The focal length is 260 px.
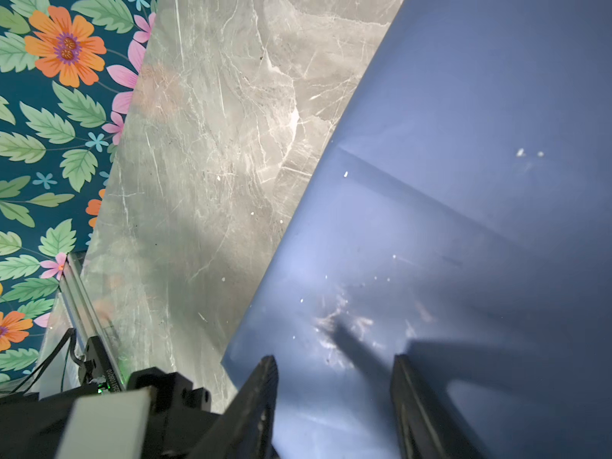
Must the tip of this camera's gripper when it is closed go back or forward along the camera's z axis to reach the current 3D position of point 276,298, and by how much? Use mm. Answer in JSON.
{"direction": "forward", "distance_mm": 31}

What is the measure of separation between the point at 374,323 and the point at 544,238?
0.193 feet

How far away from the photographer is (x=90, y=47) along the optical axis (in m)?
0.47

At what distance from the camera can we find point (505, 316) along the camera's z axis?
7.0 centimetres

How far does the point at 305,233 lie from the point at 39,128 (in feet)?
1.96

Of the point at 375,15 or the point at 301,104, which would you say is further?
the point at 301,104

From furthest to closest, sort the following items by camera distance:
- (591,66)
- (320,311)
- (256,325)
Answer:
(256,325), (320,311), (591,66)

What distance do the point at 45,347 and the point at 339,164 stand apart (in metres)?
0.80

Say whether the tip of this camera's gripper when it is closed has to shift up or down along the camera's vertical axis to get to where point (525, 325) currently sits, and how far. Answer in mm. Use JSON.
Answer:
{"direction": "up", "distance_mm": 22}

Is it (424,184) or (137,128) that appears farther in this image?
(137,128)

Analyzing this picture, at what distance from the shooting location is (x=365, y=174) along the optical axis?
0.10 meters

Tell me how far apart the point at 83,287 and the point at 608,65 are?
68.9cm

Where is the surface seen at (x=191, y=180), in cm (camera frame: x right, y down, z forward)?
(-14.0, -5.8, 33.4)

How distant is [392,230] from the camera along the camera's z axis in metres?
0.09

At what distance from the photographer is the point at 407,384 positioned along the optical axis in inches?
3.15

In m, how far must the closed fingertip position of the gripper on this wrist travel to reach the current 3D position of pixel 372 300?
0.03

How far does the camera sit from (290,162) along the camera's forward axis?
23.5 centimetres

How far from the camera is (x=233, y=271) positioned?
27.2 centimetres

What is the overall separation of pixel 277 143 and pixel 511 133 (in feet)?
0.67

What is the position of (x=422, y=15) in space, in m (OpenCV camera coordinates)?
(0.044, -0.076, 0.090)

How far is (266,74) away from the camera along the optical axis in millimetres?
264

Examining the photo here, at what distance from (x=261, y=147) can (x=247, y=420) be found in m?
0.23

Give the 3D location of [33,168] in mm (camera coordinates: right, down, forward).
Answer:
(-470, -101, 498)

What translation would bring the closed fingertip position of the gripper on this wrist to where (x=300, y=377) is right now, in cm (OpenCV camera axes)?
(-1.1, 1.2, 1.9)

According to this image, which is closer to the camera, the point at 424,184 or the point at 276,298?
the point at 424,184

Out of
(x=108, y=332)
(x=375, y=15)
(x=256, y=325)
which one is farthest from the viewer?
(x=108, y=332)

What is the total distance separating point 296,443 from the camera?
11.4 centimetres
